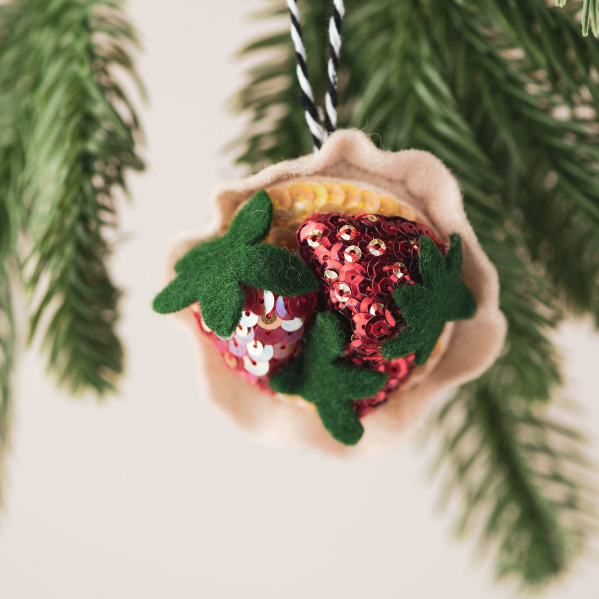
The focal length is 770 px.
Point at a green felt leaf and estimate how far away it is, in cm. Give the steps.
Position in the image: (235, 270)
Opposite edges: (159, 312), (281, 247)
Span in the image = √((281 - 159)² + (312 - 247)²) = 138 px
True span ≈ 2.9 cm
Distance from the camera = focal length · true span / span in the image = 770 · 2.9 / 138 = 16.2 cm
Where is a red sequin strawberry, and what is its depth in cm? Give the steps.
Position in the image: (365, 283)
Opposite edges: (352, 217), (385, 400)
Span in the image = √((385 - 352)² + (400 - 217)²) = 186 px
True span ≈ 3.9 cm
Distance from the camera = focal length · true span / span in the image = 770 · 3.9 / 186 = 16.1 cm
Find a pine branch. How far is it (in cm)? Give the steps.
Position in the image: (514, 478)
Opposite edges: (471, 383), (558, 574)
Span in the image = √((558 - 471)² + (574 - 383)²) = 210 px
True span ≈ 6.8 cm
Distance from the camera = focal length · true span / span in the image = 770 · 6.8 / 210 = 24.9 cm
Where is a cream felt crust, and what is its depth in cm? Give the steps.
Position in the image: (459, 338)
Opposite edges: (320, 448), (411, 151)
Span in the image = √((411 - 320)² + (448 - 151)²) = 311 px
True span ≈ 7.6 cm
Distance from the camera = focal length · true span / span in the image = 770 · 7.6 / 311 = 18.8 cm
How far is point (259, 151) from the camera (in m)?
0.215
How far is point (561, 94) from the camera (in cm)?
19.7
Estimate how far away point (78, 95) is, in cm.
19.7
